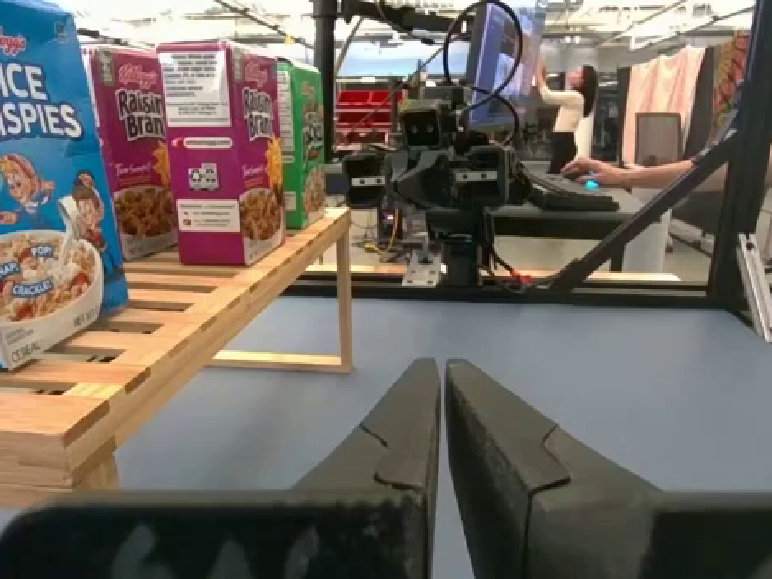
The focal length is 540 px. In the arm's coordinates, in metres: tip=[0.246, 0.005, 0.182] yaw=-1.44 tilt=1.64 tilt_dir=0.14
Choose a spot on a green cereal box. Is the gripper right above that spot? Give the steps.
Green cereal box: pixel (298, 76)
Going straight down, the gripper lands: below the picture
Error right in the picture ≈ -0.082 m
Error up in the picture ≈ 0.313 m
Picture right, in the arm's axes = (cos(yaw), sin(yaw)) = (cos(-1.44), sin(-1.44)) = (0.130, -0.991)
Picture up, in the arm's axes = (-sin(yaw), cos(yaw)) = (0.991, 0.130)
Move = error right · picture right + error up · picture up = -0.082 · (0.130, -0.991) + 0.313 · (0.991, 0.130) = (0.300, 0.122) m
New position = tip + move = (0.246, 0.005) + (0.300, 0.122) = (0.546, 0.127) m
Distance to move = √(0.300² + 0.122²) = 0.324 m
Lined up (within 0.02 m)? 0.324 ≥ 0.02, so no
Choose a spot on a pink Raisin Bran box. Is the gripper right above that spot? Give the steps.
Pink Raisin Bran box: pixel (218, 78)
Going straight down, the gripper lands: below the picture
Error right in the picture ≈ -0.103 m
Error up in the picture ≈ 0.194 m
Picture right, in the arm's axes = (cos(yaw), sin(yaw)) = (cos(-1.44), sin(-1.44)) = (0.130, -0.991)
Picture up, in the arm's axes = (-sin(yaw), cos(yaw)) = (0.991, 0.130)
Move = error right · picture right + error up · picture up = -0.103 · (0.130, -0.991) + 0.194 · (0.991, 0.130) = (0.179, 0.127) m
New position = tip + move = (0.246, 0.005) + (0.179, 0.127) = (0.425, 0.132) m
Distance to move = √(0.179² + 0.127²) = 0.219 m
Lined up (within 0.02 m)? 0.219 ≥ 0.02, so no
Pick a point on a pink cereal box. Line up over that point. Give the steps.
Pink cereal box: pixel (122, 69)
Going straight down, the gripper lands: below the picture
Error right in the picture ≈ -0.168 m
Error up in the picture ≈ 0.226 m
Picture right, in the arm's axes = (cos(yaw), sin(yaw)) = (cos(-1.44), sin(-1.44)) = (0.130, -0.991)
Picture up, in the arm's axes = (-sin(yaw), cos(yaw)) = (0.991, 0.130)
Move = error right · picture right + error up · picture up = -0.168 · (0.130, -0.991) + 0.226 · (0.991, 0.130) = (0.202, 0.196) m
New position = tip + move = (0.246, 0.005) + (0.202, 0.196) = (0.448, 0.201) m
Distance to move = √(0.202² + 0.196²) = 0.281 m
Lined up before the move (within 0.02 m)? 0.281 ≥ 0.02, so no
